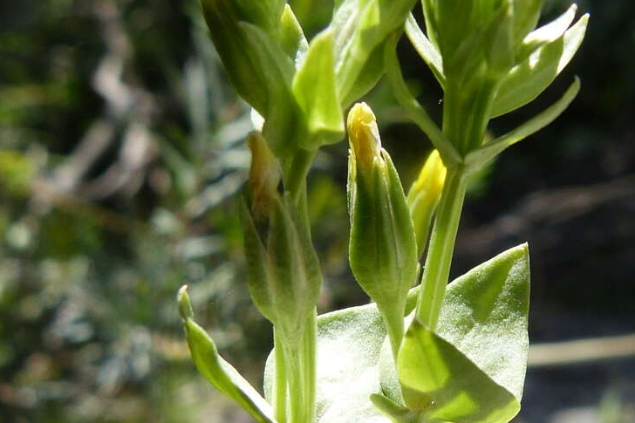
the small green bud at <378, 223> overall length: 2.0 centimetres.
